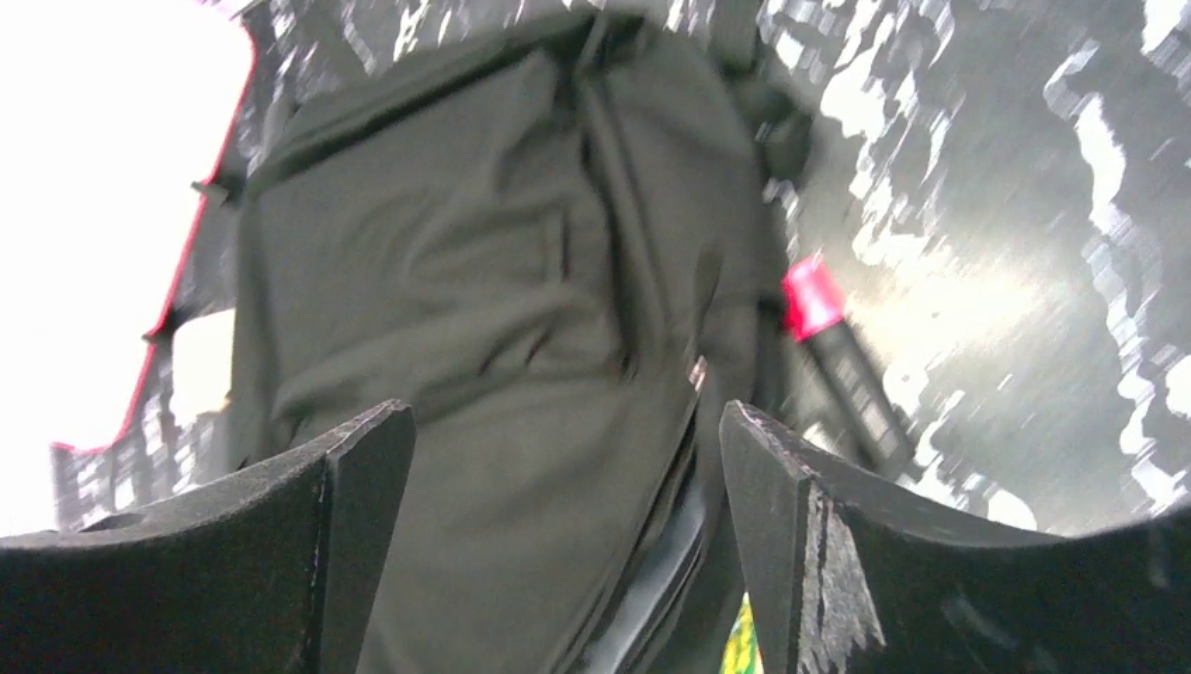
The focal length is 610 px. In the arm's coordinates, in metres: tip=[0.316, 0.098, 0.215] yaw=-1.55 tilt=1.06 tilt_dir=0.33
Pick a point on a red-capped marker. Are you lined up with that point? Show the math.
Red-capped marker: pixel (815, 298)
Spot straight below the gripper: (758, 408)
Gap right in the picture ≈ 0.034 m
Gap up in the picture ≈ 0.055 m
Picture right, in the arm's axes = (cos(yaw), sin(yaw)) = (cos(-1.55), sin(-1.55)) = (0.021, -1.000)
Picture up, in the arm's axes = (-sin(yaw), cos(yaw)) = (1.000, 0.021)
Move = gap right * picture right + gap up * picture up = 0.034 * (0.021, -1.000) + 0.055 * (1.000, 0.021) = (0.056, -0.033) m
New position = tip + move = (0.316, 0.098) + (0.056, -0.033) = (0.372, 0.065) m
Distance to move = sqrt(0.056^2 + (-0.033)^2) = 0.065 m
Lined up (within 0.02 m)? 0.065 >= 0.02, so no
